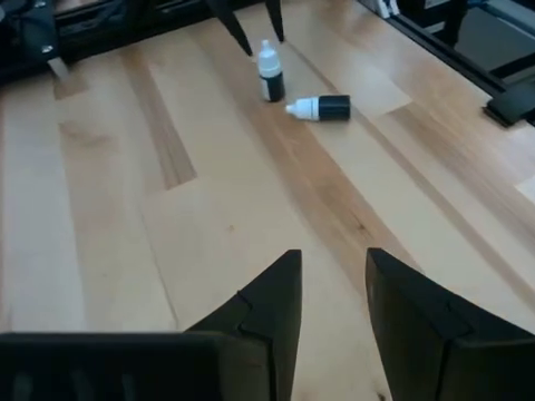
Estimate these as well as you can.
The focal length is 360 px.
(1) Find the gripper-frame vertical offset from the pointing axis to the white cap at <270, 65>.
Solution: up by 6.1 cm
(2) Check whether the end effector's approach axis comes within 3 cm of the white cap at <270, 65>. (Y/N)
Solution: N
